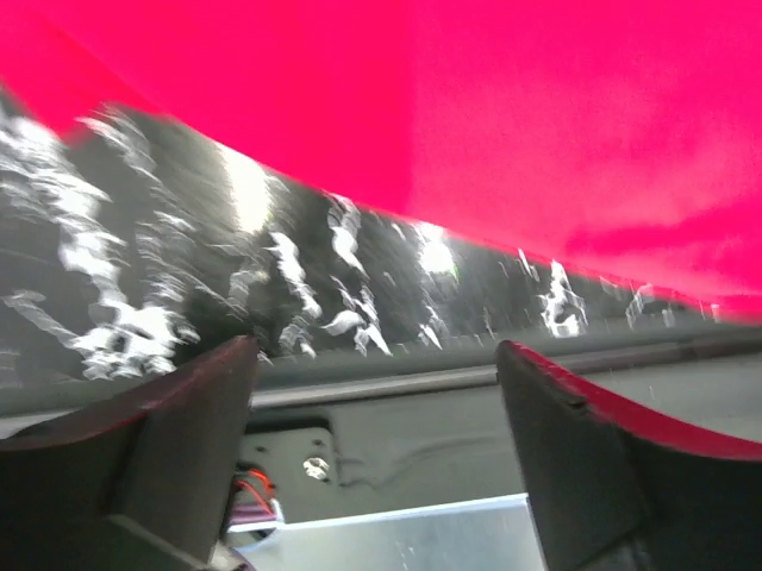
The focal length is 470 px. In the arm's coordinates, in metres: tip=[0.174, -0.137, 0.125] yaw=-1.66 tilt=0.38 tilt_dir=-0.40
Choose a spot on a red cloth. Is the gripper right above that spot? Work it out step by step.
Red cloth: pixel (584, 133)
Spot straight below the gripper: (352, 218)
Error right in the picture ≈ 0.116 m
Error up in the picture ≈ 0.048 m
Picture right, in the arm's axes = (cos(yaw), sin(yaw)) = (cos(-1.66), sin(-1.66)) = (-0.089, -0.996)
Picture up, in the arm's axes = (-sin(yaw), cos(yaw)) = (0.996, -0.089)
Move = error right × picture right + error up × picture up = 0.116 × (-0.089, -0.996) + 0.048 × (0.996, -0.089) = (0.037, -0.120) m
Target = tip + move = (0.174, -0.137) + (0.037, -0.120) = (0.211, -0.257) m
Length of the move = √(0.037² + (-0.120)²) = 0.126 m
Lined up (within 0.02 m)? 0.126 ≥ 0.02, so no
